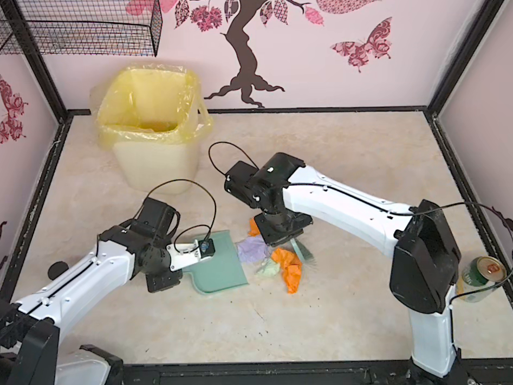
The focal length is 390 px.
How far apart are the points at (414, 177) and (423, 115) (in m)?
0.257
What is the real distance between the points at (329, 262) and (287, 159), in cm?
41.0
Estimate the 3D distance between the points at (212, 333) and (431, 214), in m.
0.538
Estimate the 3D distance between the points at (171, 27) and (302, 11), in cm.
35.0
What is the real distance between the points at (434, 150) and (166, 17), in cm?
83.8
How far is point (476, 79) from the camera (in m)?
1.125
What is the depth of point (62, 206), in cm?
102.4
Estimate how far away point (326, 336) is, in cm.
82.1
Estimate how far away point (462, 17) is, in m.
1.064
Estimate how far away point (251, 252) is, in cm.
92.4
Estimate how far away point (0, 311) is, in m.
0.437
